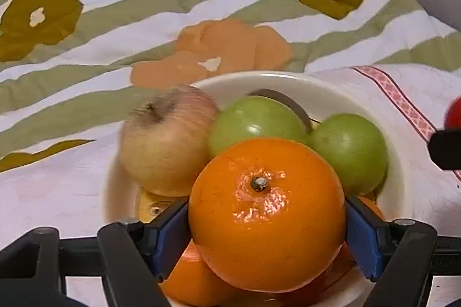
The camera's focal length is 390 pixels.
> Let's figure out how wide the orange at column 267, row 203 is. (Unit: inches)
2.1 in.
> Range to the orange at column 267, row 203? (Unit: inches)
4.8 in.
